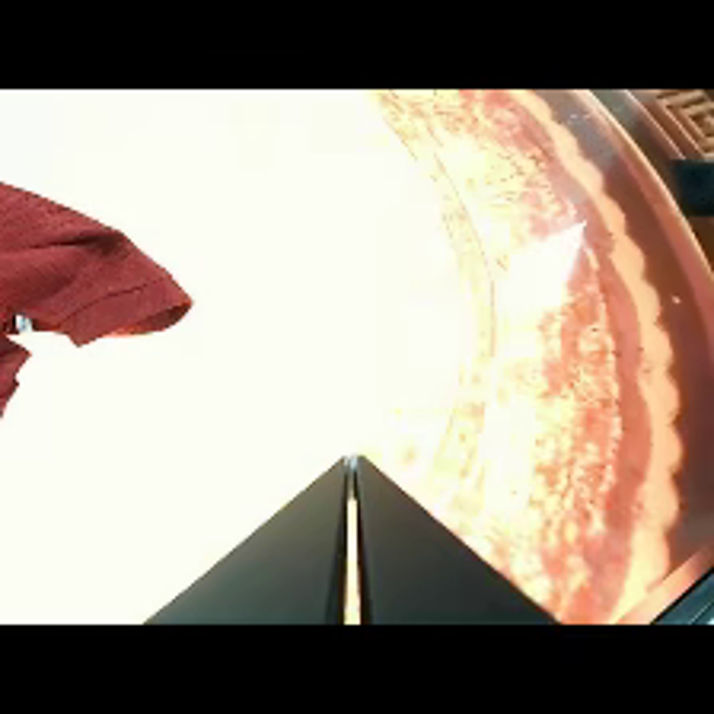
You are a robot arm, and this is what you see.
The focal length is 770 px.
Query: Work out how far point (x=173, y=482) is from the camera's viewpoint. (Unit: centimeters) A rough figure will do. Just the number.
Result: 55
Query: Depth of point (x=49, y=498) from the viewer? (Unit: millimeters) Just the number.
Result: 523
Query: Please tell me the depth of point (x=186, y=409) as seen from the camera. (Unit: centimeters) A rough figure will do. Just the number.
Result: 58
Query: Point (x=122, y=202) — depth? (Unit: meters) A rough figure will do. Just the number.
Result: 0.65
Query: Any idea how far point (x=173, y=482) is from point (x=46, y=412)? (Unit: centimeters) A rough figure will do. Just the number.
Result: 11
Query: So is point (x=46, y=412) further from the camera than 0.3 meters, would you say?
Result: Yes
